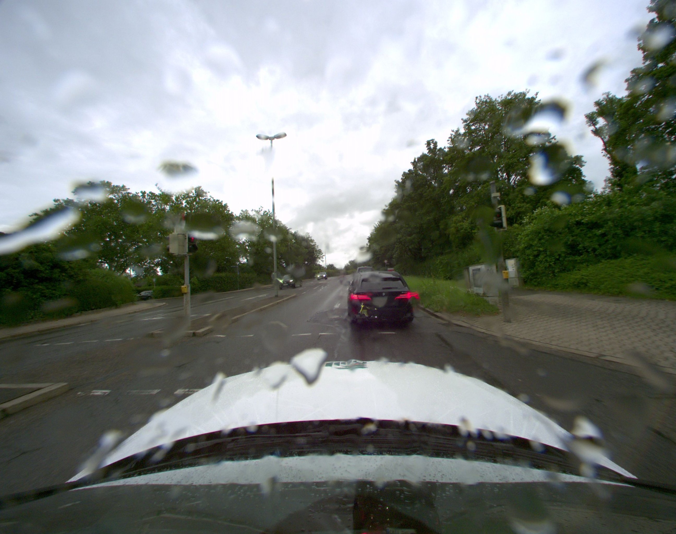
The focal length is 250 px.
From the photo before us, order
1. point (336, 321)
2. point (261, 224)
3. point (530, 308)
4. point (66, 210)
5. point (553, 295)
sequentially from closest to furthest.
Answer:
point (336, 321) < point (530, 308) < point (553, 295) < point (66, 210) < point (261, 224)

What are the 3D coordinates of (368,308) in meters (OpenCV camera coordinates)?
(0.62, 1.03, 6.18)

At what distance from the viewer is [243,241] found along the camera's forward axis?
144 ft

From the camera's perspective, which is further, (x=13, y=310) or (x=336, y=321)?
(x=13, y=310)

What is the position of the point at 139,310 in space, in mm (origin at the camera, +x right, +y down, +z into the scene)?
(-12026, 2653, 14960)

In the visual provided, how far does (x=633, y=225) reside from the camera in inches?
369

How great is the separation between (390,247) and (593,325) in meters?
27.2

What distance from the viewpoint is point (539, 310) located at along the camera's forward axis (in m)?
7.20

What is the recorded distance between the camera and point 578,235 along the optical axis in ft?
34.9

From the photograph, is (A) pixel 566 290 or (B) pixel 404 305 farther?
(A) pixel 566 290

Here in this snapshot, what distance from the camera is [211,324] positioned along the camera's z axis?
7.32 meters

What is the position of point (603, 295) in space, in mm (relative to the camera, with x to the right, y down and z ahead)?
(8737, 983, 8460)

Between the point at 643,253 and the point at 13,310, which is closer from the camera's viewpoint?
the point at 643,253

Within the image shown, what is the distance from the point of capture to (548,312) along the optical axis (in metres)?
6.92

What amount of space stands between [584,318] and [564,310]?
0.86m

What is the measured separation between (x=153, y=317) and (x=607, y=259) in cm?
1819

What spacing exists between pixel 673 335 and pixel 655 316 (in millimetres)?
1650

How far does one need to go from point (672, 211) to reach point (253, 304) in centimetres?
1645

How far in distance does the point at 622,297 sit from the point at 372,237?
54.0 metres

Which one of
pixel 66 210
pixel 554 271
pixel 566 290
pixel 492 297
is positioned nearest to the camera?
pixel 492 297

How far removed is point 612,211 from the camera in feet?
31.2

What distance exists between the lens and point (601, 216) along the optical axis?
32.5ft

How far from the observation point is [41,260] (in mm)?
11692
